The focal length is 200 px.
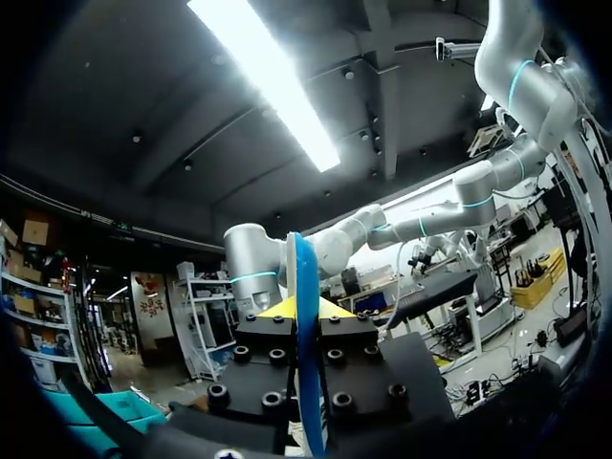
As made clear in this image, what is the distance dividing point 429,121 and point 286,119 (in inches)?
135.31

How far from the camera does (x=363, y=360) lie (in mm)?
63

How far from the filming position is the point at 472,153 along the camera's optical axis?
11.301ft

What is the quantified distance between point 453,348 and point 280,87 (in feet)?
8.939

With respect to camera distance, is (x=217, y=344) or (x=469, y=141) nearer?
(x=217, y=344)

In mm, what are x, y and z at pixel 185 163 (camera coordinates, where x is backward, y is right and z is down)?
(-2745, -1978, -991)

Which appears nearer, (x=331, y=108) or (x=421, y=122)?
(x=331, y=108)

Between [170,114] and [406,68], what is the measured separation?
10.869 feet

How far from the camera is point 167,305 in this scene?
267.7 cm

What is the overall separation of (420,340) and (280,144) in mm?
3238

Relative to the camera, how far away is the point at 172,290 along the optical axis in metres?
2.920

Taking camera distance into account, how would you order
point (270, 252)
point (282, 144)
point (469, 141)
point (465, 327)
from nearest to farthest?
point (270, 252) → point (465, 327) → point (282, 144) → point (469, 141)

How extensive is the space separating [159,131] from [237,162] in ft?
5.023

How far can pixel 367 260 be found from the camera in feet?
15.930

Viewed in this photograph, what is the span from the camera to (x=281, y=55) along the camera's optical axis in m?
1.009

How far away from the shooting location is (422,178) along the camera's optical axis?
429.5 cm

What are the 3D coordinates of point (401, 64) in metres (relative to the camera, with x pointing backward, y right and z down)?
(-2.019, 1.356, -2.326)

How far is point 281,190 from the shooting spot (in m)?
4.448

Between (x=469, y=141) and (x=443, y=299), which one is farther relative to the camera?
(x=469, y=141)

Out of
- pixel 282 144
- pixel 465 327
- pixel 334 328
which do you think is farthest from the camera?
pixel 282 144

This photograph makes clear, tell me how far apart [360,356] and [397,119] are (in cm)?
332.0

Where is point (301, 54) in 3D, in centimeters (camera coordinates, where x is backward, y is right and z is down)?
(-145.0, -6.1, -163.8)

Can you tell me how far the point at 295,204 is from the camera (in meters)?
5.170
